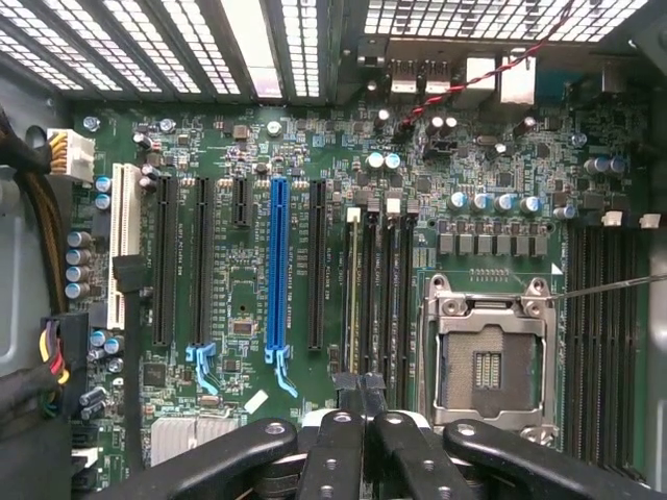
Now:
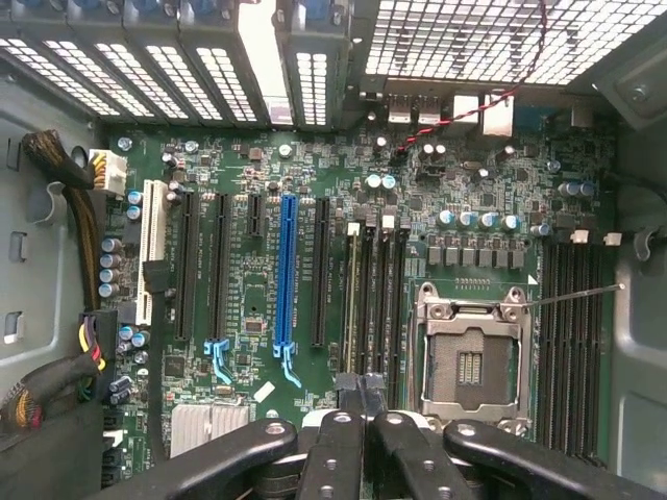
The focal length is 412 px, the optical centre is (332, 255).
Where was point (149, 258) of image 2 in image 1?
[121, 253]
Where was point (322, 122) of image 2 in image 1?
[315, 93]
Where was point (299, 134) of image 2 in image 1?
[290, 109]
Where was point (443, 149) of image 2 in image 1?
[454, 122]
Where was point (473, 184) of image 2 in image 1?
[488, 162]
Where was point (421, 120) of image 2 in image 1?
[429, 89]
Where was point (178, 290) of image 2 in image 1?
[156, 288]
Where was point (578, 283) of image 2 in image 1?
[609, 272]
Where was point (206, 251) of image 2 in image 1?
[187, 244]
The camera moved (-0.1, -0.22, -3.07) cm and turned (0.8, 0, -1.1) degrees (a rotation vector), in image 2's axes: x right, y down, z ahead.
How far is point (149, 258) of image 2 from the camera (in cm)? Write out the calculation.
Match in image 1: (121, 253)
Lens distortion: small
Without the rotation = (121, 253) rotated by (-0.8, 0, 1.1) degrees = (121, 255)
Parallax in x = 121 - 149 = -28 px
Pixels from centre = 121 - 332 = -211 px
Depth = (focal length * move right - pixels from centre * move ahead) / parallax = (412 * (-0.1) - (-211) * (-3.07)) / (-28) = (-41.2 - 647.77) / (-28) = -688.97 / (-28) = 24.6 cm
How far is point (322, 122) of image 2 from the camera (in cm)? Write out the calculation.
Match in image 1: (315, 93)
Lens distortion: small
Without the rotation = (315, 93) rotated by (-0.8, 0, 1.1) degrees = (318, 99)
Parallax in y = 99 - 122 = -23 px
Pixels from centre = 99 - 255 = -156 px
Depth = (focal length * move down - pixels from centre * move ahead) / parallax = (412 * (-0.22) - (-156) * (-3.07)) / (-23) = (-90.64 - 478.92) / (-23) = -569.56 / (-23) = 24.8 cm
